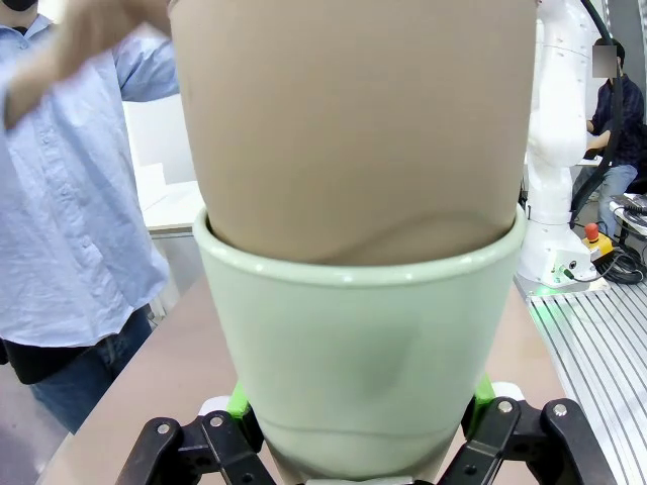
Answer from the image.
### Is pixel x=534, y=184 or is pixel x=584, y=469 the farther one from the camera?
Pixel x=534, y=184

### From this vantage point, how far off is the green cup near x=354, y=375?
6.6 centimeters

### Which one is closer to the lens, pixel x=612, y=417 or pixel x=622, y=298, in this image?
Pixel x=612, y=417

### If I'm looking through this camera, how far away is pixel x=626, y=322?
58.5 centimeters

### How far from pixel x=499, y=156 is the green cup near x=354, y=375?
4.7 centimeters

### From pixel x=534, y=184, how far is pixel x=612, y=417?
52.4 centimeters

